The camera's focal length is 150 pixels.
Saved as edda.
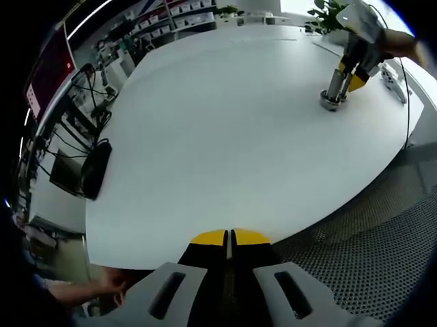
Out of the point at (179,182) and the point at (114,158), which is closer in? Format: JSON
{"value": "point at (179,182)"}
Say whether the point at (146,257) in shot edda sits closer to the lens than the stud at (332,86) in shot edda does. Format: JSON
{"value": true}
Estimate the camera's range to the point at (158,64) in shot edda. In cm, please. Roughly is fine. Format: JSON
{"value_cm": 41}
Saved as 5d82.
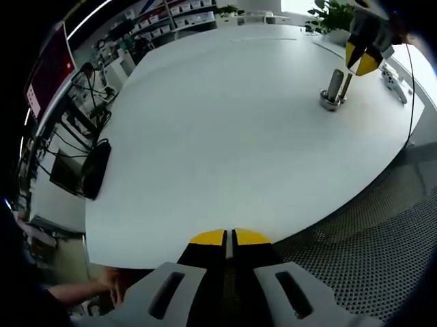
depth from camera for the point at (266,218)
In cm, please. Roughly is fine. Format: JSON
{"value_cm": 13}
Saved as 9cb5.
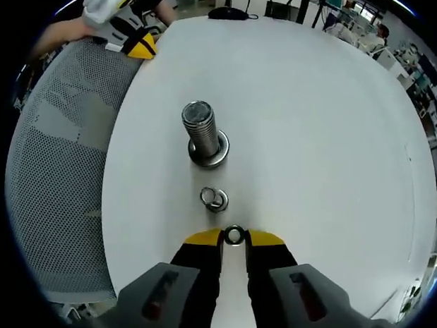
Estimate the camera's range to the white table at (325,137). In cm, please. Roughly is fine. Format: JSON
{"value_cm": 14}
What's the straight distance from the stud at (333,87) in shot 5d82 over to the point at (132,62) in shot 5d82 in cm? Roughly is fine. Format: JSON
{"value_cm": 397}
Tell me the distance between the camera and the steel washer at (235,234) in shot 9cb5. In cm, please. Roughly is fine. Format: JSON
{"value_cm": 12}
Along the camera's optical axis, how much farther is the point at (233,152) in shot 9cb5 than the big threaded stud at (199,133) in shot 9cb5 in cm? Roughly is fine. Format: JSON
{"value_cm": 5}
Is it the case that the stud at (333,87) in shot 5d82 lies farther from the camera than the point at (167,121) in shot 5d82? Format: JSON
{"value": false}
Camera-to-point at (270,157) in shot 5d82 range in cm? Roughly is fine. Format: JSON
{"value_cm": 16}
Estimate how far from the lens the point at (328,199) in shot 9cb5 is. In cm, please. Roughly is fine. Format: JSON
{"value_cm": 12}
